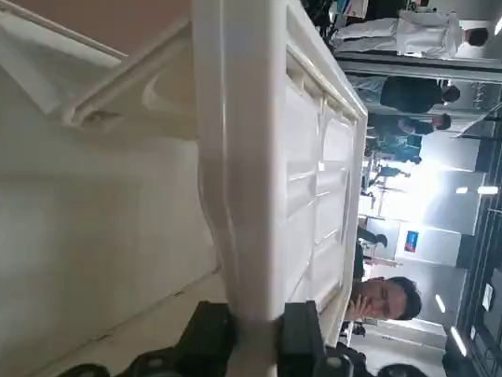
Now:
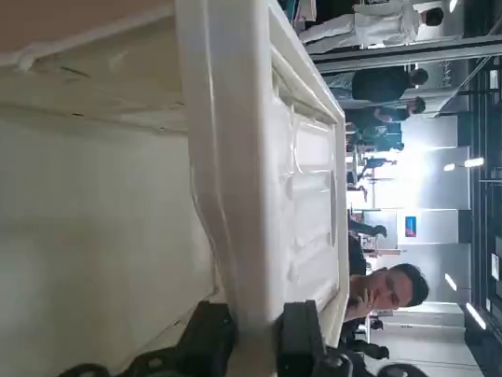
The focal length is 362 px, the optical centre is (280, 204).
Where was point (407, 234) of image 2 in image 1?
[406, 248]
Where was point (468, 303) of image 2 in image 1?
[453, 327]
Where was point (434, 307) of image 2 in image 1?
[419, 324]
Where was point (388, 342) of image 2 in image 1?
[367, 350]
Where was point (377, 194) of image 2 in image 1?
[385, 203]
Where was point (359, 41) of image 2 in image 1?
[397, 47]
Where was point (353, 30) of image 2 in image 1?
[394, 35]
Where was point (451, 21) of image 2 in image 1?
[493, 44]
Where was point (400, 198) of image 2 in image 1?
[407, 211]
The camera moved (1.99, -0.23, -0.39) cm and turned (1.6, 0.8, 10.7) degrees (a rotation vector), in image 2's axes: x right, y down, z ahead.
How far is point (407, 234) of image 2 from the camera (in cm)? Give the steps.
In image 1: (406, 248)
Lens distortion: small
With the camera's turn undone = (406, 248) rotated by (-1.6, -0.8, -10.7) degrees = (408, 234)
Parallax in x = 408 - 407 = 1 px, too small to triangulate
Depth ≈ 651.5 cm
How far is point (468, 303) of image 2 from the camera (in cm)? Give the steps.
In image 1: (453, 327)
Lens distortion: small
With the camera's turn undone = (453, 327) rotated by (-1.6, -0.8, -10.7) degrees = (469, 303)
Parallax in x = 469 - 468 = 1 px, too small to triangulate
Depth ≈ 640.7 cm
